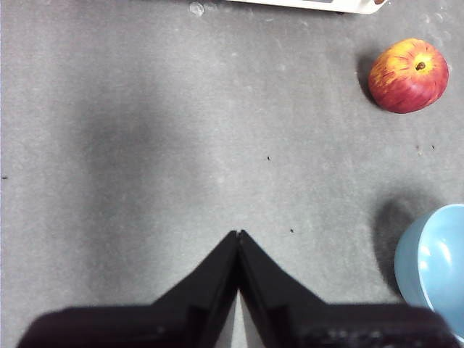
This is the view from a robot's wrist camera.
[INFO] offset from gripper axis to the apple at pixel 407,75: 0.17 m to the right and 0.05 m up
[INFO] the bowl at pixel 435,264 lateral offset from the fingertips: 0.20 m to the right
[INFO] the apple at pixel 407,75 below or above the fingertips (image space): above
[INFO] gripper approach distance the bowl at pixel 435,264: 0.18 m
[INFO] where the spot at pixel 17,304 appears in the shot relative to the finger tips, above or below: below
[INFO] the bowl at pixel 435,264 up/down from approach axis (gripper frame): 0.13 m down
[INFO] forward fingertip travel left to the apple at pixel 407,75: 0.24 m
